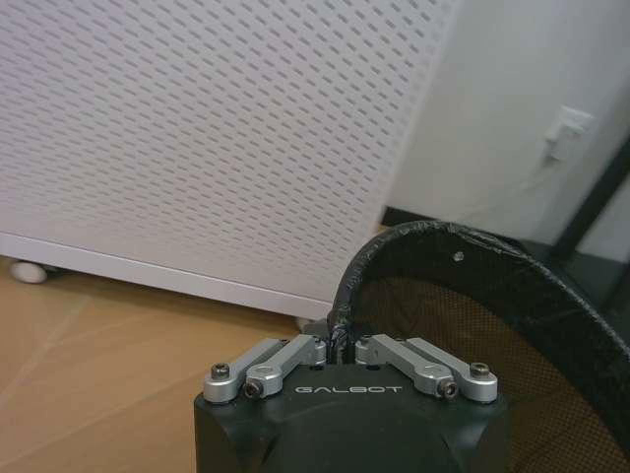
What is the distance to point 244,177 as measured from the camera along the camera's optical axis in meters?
0.454

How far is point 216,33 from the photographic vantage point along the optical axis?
380mm

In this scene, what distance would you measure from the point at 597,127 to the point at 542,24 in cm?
27.6

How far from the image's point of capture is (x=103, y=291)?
46.9cm

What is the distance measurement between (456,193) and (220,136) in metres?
0.669

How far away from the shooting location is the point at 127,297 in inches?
19.06

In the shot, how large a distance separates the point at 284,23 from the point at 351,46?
79mm

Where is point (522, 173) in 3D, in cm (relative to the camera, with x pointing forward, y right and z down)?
(84.8, 53.6, -16.2)

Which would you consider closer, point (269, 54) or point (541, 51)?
point (269, 54)

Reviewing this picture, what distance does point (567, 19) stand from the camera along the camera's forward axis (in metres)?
0.679

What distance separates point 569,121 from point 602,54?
133 mm

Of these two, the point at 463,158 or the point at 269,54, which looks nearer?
the point at 269,54

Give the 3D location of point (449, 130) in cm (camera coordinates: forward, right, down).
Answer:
(80.4, 33.5, -25.4)

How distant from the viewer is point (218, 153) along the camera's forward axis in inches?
17.38

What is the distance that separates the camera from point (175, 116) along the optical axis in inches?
16.62

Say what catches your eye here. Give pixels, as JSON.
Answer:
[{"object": "bin", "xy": [472, 296]}]

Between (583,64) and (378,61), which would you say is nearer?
(378,61)

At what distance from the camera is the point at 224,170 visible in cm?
45.0
